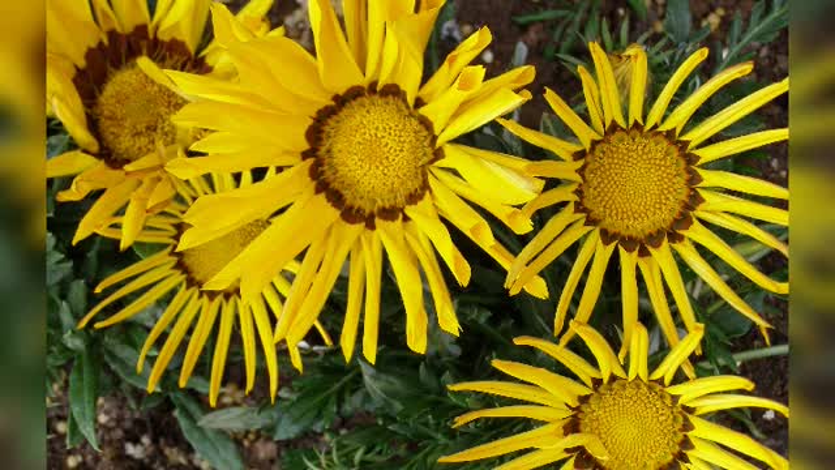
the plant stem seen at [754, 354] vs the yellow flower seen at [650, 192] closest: yellow flower
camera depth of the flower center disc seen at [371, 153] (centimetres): 34.5
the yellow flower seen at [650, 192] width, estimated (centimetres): 8.0
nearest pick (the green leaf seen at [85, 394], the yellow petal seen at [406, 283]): yellow petal
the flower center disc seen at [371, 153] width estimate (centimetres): 3.3
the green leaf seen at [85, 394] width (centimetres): 0.8
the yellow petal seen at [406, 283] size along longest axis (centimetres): 3.2
